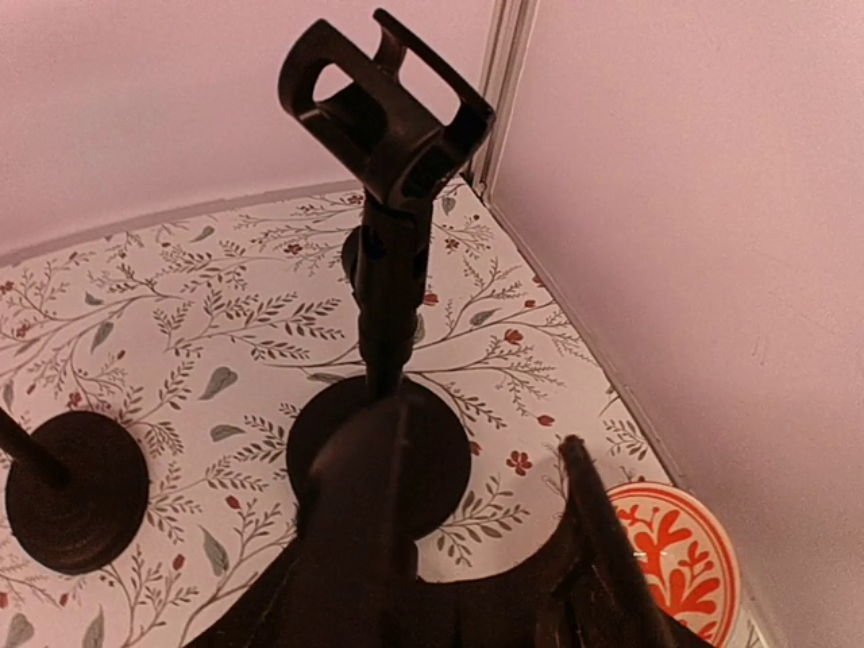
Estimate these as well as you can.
Give the lateral move that would center the gripper on the orange patterned plate at (682, 569). Report lengths in centimetres. No need to be exact. -> 15 centimetres right
Should the end effector go left or right so it's aligned with the empty clip stand at (385, 147)? -> Left
What is the remaining forward travel for the fingers to reach the empty clip stand at (385, 147)? Report lengths in centimetres. No need to be exact. -> 4 centimetres
Tell me whether the orange patterned plate at (682, 569) is above or below the gripper axis in the wrist view, and how far. Report lengths in centimetres. No need to be exact. -> 14 centimetres down
Where is the empty clip stand at (385, 147) vertically relative to where my hand is pointing, in the wrist camera image? Report lengths in centimetres. No need to be exact. -> 8 centimetres up
